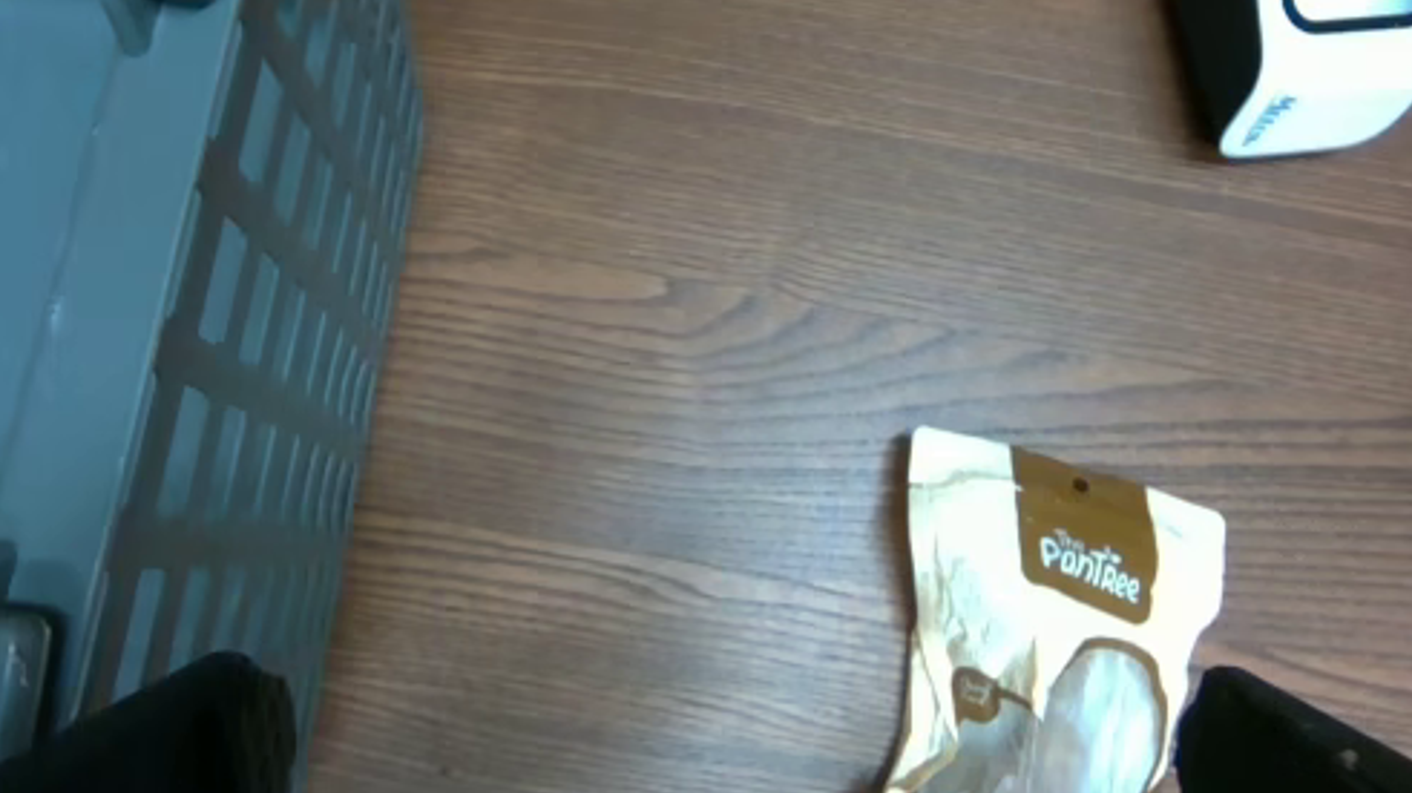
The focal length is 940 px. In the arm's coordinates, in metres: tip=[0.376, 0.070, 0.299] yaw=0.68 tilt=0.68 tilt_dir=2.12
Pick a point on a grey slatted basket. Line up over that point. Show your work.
Grey slatted basket: at (110, 145)
Where the gripper would land: (647, 613)
Gap right in the picture ≈ -0.100 m
Gap up in the picture ≈ 0.085 m
Picture right, in the arm's axes = (cos(yaw), sin(yaw)) = (cos(0.68), sin(0.68)) = (0.778, 0.629)
Picture up, in the arm's axes = (-sin(yaw), cos(yaw)) = (-0.629, 0.778)
Move = gap right × picture right + gap up × picture up = -0.100 × (0.778, 0.629) + 0.085 × (-0.629, 0.778) = (-0.131, 0.003) m
Goal = tip + move = (0.376, 0.070) + (-0.131, 0.003) = (0.245, 0.073) m
Distance to move = √((-0.131)² + 0.003²) = 0.131 m
Lined up already (within 0.02 m)? 0.131 ≥ 0.02, so no
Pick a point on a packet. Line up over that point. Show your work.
Packet: at (1071, 561)
Where the gripper would land: (647, 613)
Gap right in the picture ≈ 0.168 m
Gap up in the picture ≈ 0.022 m
Picture right, in the arm's axes = (cos(yaw), sin(yaw)) = (cos(0.68), sin(0.68)) = (0.778, 0.629)
Picture up, in the arm's axes = (-sin(yaw), cos(yaw)) = (-0.629, 0.778)
Move = gap right × picture right + gap up × picture up = 0.168 × (0.778, 0.629) + 0.022 × (-0.629, 0.778) = (0.117, 0.123) m
Goal = tip + move = (0.376, 0.070) + (0.117, 0.123) = (0.493, 0.193) m
Distance to move = √(0.117² + 0.123²) = 0.170 m
Lined up already (within 0.02 m)? 0.170 ≥ 0.02, so no
